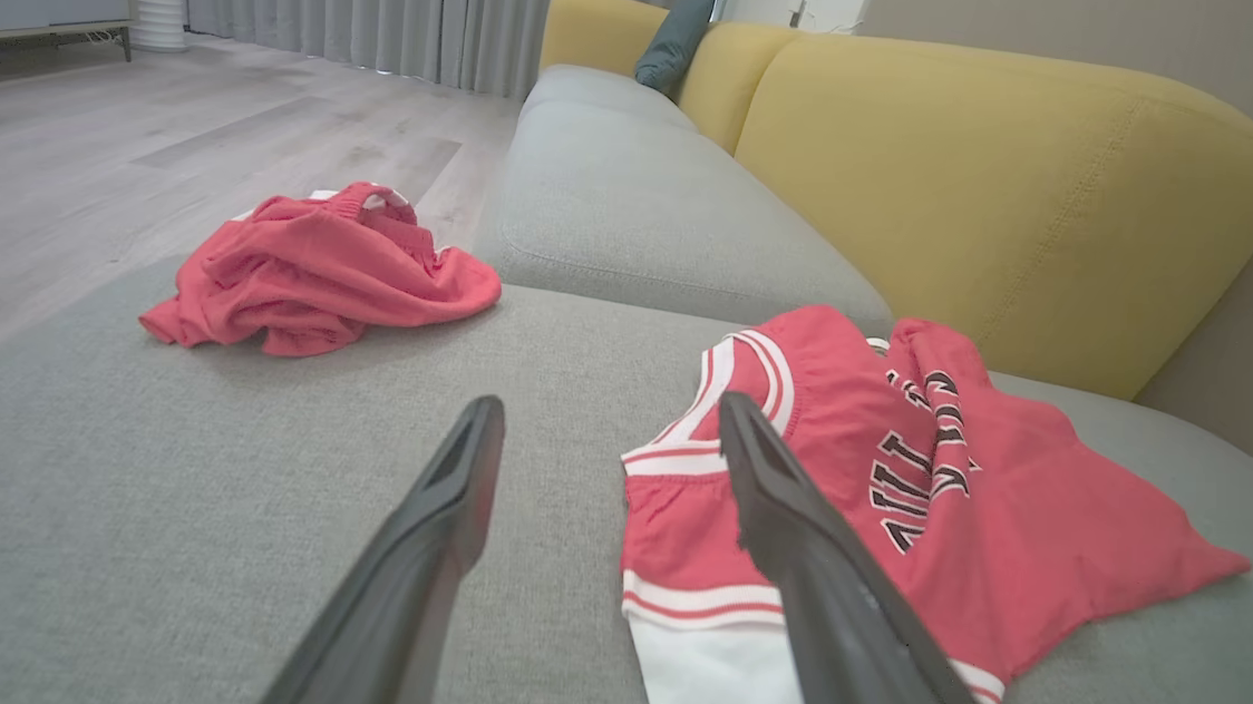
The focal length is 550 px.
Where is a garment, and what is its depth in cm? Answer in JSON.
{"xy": [318, 269], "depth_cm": 28.7}
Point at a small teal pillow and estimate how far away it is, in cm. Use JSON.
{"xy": [664, 62], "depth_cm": 220.1}
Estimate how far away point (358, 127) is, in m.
2.124
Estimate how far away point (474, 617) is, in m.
0.200
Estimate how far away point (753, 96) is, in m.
1.568
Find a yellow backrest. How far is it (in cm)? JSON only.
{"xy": [1040, 191], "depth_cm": 59.2}
